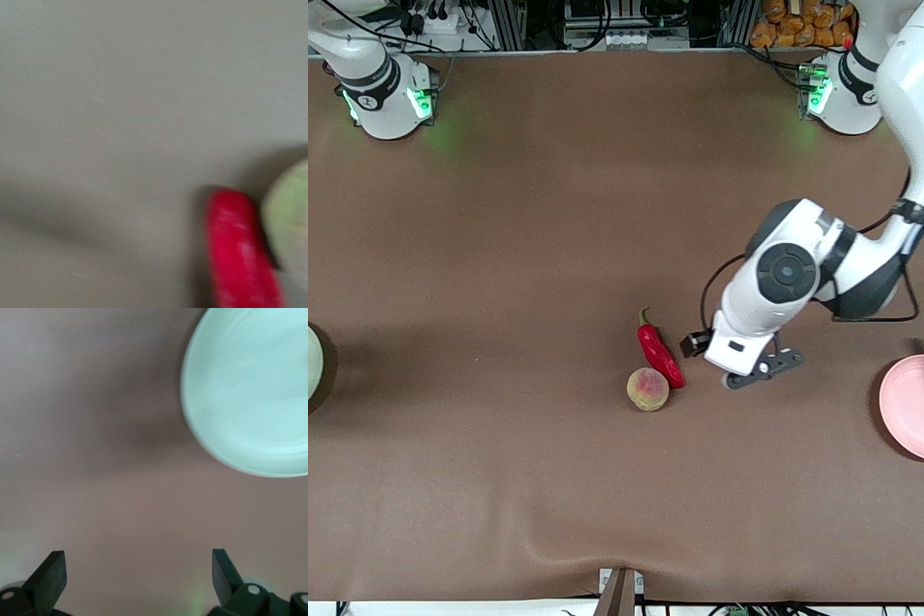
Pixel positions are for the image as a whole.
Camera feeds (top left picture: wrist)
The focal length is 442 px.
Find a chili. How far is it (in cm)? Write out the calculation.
Pixel: (242, 301)
Edges: (216, 305), (282, 300)
Span in pixels = √((282 - 216)² + (305 - 300)²) = 66 px
Actual span ≈ 3.9 cm
Depth = focal length × actual span / span in pixels = 442 × 3.9 / 66 = 26.1 cm
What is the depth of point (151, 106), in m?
0.245
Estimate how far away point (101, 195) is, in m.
0.256
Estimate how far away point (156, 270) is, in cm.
26.8
